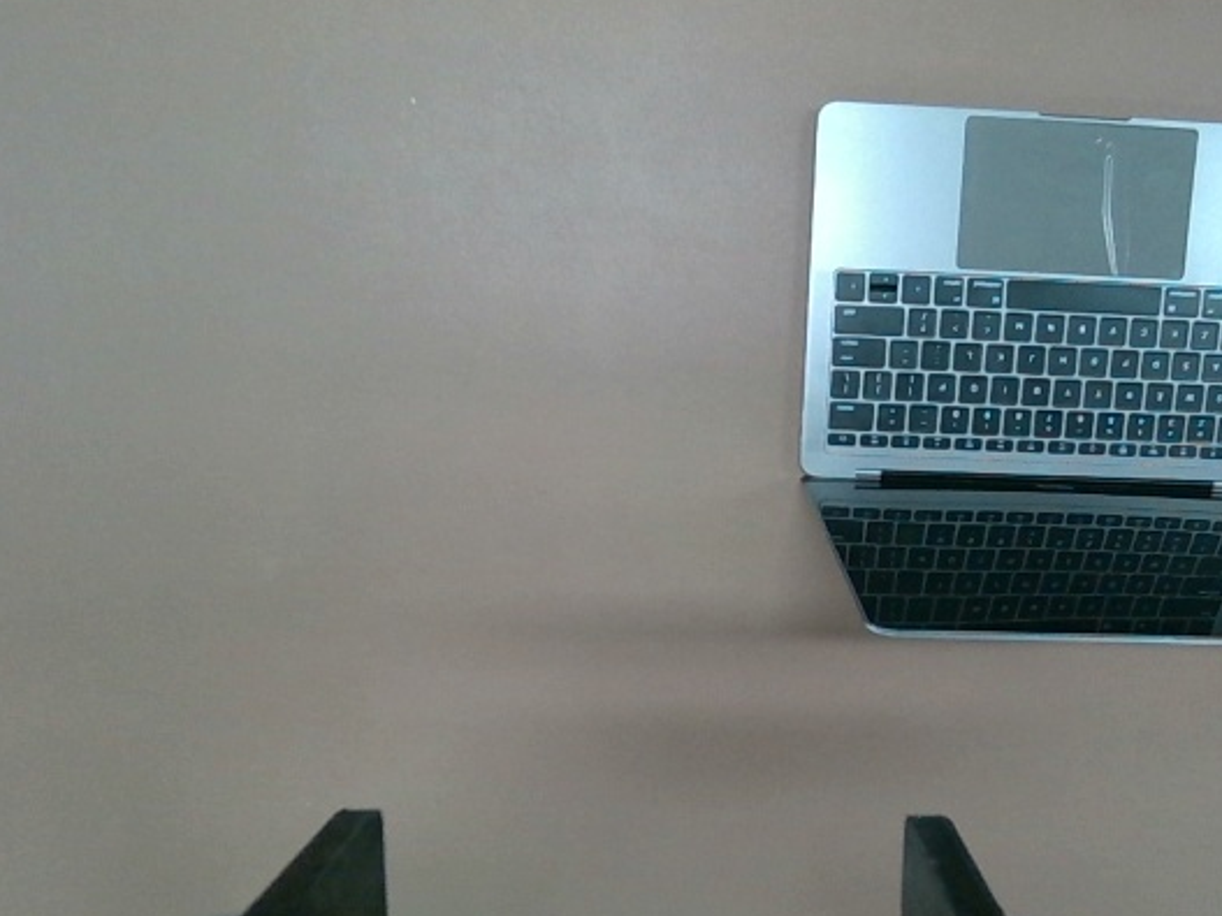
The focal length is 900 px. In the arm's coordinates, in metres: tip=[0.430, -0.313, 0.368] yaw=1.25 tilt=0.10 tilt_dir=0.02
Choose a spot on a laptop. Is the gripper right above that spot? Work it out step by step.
Laptop: at (1063, 309)
Spot straight below the gripper: (664, 488)
Error right in the picture ≈ 0.234 m
Error up in the picture ≈ 0.099 m
Picture right, in the arm's axes = (cos(yaw), sin(yaw)) = (cos(1.25), sin(1.25)) = (0.315, 0.949)
Picture up, in the arm's axes = (-sin(yaw), cos(yaw)) = (-0.949, 0.315)
Move = error right × picture right + error up × picture up = 0.234 × (0.315, 0.949) + 0.099 × (-0.949, 0.315) = (-0.020, 0.253) m
Target = tip + move = (0.430, -0.313) + (-0.020, 0.253) = (0.410, -0.060) m
Length of the move = √((-0.020)² + 0.253²) = 0.254 m
Lined up (within 0.02 m)? 0.254 ≥ 0.02, so no
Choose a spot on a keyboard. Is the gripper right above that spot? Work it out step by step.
Keyboard: at (944, 358)
Spot straight below the gripper: (664, 488)
Error right in the picture ≈ 0.165 m
Error up in the picture ≈ 0.073 m
Picture right, in the arm's axes = (cos(yaw), sin(yaw)) = (cos(1.25), sin(1.25)) = (0.315, 0.949)
Picture up, in the arm's axes = (-sin(yaw), cos(yaw)) = (-0.949, 0.315)
Move = error right × picture right + error up × picture up = 0.165 × (0.315, 0.949) + 0.073 × (-0.949, 0.315) = (-0.017, 0.180) m
Target = tip + move = (0.430, -0.313) + (-0.017, 0.180) = (0.413, -0.133) m
Length of the move = √((-0.017)² + 0.180²) = 0.181 m
Lined up (within 0.02 m)? 0.181 ≥ 0.02, so no
